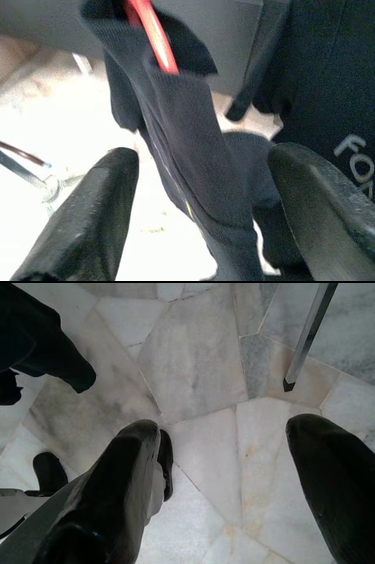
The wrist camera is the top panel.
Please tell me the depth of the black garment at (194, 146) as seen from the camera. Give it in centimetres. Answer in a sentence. Its depth is about 9 centimeters.
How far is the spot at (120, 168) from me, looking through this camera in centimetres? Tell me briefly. 8 centimeters, roughly.
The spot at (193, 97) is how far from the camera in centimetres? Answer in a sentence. The camera is 8 centimeters from the spot at (193, 97).
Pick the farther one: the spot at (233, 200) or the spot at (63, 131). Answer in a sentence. It's the spot at (63, 131).
